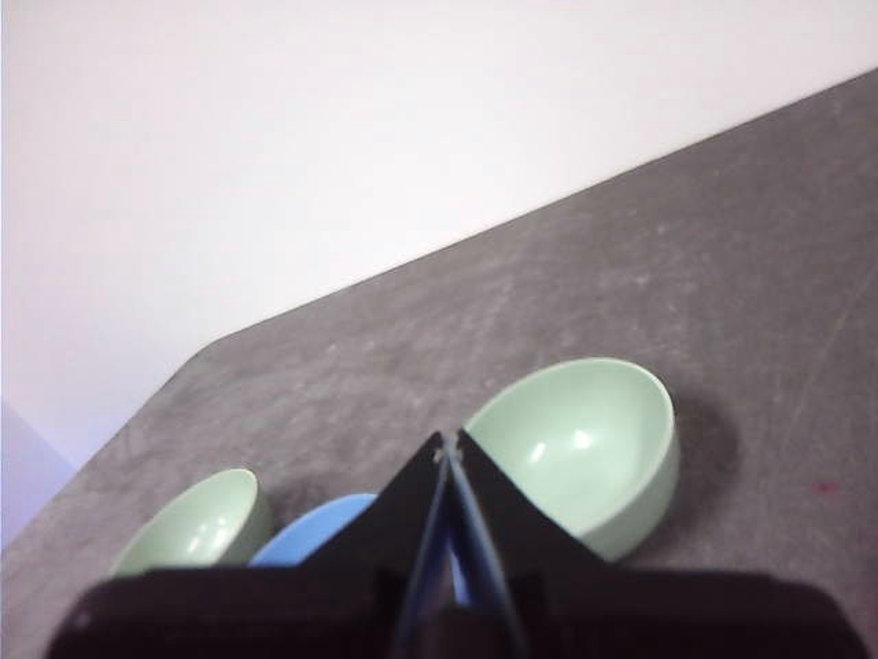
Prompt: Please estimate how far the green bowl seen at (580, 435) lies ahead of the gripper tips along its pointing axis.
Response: about 22.7 cm

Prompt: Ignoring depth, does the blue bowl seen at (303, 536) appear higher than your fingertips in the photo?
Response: no

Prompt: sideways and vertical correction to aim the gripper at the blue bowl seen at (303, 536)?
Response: 9.3 cm left; 19.7 cm down

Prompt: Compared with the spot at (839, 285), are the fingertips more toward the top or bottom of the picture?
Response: bottom

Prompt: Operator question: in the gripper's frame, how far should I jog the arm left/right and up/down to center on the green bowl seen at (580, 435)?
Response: 8.4 cm right; 13.4 cm down

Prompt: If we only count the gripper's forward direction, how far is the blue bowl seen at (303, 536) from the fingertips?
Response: about 20.9 cm

